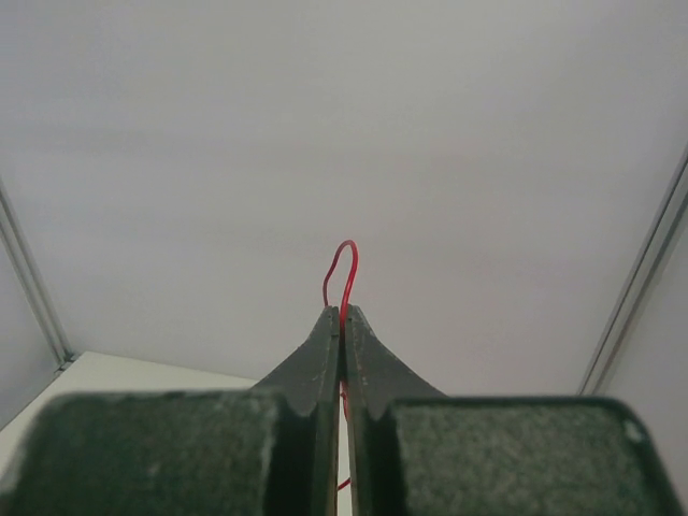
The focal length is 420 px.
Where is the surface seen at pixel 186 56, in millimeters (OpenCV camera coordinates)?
(-244, -318, 639)

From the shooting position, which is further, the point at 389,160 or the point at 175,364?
the point at 175,364

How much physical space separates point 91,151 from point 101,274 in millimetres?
280

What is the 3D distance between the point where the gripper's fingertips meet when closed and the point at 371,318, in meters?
0.683

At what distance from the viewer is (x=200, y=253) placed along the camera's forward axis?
823 millimetres

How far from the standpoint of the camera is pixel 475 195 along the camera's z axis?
2.180ft

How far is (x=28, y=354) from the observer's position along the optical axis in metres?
0.968

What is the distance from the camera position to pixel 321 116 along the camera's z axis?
2.123ft

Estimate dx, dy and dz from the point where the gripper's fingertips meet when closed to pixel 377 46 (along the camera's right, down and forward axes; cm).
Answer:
(4.7, -32.2, 43.6)

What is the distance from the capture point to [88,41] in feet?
2.149

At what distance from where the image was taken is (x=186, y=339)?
37.48 inches

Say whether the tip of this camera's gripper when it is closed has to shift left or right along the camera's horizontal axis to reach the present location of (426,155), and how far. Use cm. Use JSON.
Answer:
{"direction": "right", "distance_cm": 12.6}

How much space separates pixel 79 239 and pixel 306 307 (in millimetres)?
496

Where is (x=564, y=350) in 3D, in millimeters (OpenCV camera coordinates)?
(411, 163, 779)

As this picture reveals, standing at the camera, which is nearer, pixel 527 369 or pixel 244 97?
pixel 244 97

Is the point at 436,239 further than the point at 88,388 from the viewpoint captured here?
No

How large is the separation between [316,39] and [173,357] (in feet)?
2.513

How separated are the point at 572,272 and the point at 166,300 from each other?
2.617ft

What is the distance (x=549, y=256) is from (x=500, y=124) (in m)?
0.238

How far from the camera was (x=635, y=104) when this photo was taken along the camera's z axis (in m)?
0.563

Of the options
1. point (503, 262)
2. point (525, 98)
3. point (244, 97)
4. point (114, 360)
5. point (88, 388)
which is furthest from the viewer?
point (114, 360)

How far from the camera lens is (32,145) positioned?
0.770 meters

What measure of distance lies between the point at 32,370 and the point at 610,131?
1265 millimetres

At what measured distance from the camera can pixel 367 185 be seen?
2.264 feet

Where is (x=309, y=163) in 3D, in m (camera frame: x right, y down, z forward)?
(-0.060, -0.164, 0.689)

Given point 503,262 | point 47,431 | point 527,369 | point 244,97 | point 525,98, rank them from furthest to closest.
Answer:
point 527,369, point 503,262, point 244,97, point 525,98, point 47,431

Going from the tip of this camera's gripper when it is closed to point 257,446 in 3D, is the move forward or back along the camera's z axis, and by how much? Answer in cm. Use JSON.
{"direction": "back", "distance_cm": 11.8}
